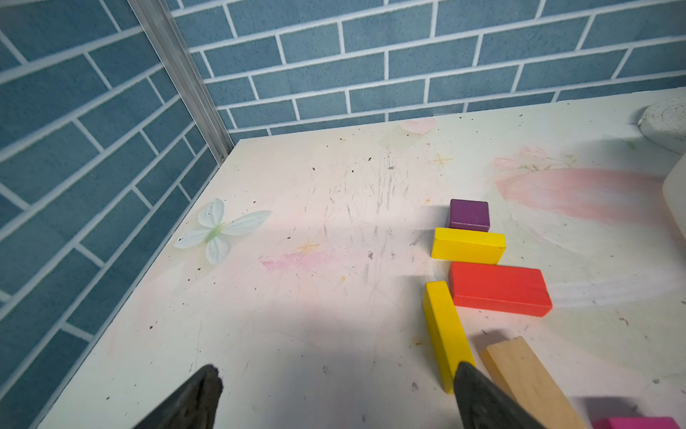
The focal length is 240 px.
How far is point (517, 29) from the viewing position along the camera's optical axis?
0.30 meters

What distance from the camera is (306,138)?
0.40 m

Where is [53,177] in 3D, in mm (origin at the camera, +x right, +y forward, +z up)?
(-301, 256, 54)

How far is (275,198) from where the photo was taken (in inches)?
12.05

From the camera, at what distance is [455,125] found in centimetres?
35.6

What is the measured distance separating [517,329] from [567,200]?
0.483ft

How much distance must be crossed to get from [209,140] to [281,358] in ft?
1.37

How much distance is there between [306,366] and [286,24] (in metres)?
0.40

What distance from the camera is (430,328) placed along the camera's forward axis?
0.17m

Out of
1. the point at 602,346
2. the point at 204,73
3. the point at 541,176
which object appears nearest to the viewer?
the point at 602,346

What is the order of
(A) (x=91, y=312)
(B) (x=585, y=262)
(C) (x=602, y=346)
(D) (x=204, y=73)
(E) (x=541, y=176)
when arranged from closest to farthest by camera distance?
(C) (x=602, y=346) → (B) (x=585, y=262) → (E) (x=541, y=176) → (A) (x=91, y=312) → (D) (x=204, y=73)

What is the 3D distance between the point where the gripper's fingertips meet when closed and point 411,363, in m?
0.09

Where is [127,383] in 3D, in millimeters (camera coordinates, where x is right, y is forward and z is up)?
(-163, 188, -113)

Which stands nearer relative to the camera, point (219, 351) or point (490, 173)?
point (219, 351)

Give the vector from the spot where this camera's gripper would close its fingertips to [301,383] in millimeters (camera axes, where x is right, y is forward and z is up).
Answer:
(-23, 70, -48)

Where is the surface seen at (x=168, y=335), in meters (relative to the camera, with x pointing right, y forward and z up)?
(-0.145, 0.209, -0.086)

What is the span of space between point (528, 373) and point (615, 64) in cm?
42.8

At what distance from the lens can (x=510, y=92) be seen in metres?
0.35

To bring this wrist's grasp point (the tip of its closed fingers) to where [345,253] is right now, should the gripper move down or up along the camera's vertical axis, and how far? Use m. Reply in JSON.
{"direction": "up", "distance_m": 0.029}

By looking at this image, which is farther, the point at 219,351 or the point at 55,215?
the point at 55,215

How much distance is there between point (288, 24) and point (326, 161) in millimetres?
187

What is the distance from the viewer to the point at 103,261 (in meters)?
0.30

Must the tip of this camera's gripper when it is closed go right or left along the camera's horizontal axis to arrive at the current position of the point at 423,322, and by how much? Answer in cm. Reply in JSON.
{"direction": "right", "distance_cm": 6.6}

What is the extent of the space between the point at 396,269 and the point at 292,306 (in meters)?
0.10

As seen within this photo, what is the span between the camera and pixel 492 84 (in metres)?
0.35

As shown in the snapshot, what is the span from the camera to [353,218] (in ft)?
0.85

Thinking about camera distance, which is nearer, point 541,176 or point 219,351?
point 219,351
